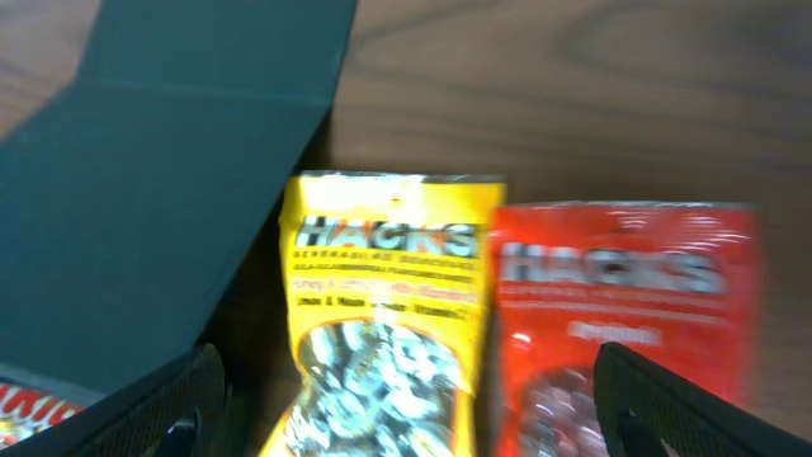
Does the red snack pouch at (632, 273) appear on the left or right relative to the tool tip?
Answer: right
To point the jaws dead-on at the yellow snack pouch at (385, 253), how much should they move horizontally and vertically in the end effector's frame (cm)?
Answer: left by 0.9 centimeters / down by 2.3 centimeters
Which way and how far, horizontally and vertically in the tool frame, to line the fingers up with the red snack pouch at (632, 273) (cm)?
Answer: right by 10.0 centimeters / down by 2.1 centimeters
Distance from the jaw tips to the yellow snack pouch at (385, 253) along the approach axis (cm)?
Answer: 10.4 centimeters
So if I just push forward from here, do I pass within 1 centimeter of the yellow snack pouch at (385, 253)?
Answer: no
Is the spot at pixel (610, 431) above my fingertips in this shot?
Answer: no
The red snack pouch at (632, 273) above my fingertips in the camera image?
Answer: yes
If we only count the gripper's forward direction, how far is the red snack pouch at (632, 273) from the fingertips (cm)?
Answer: 8.2 centimeters
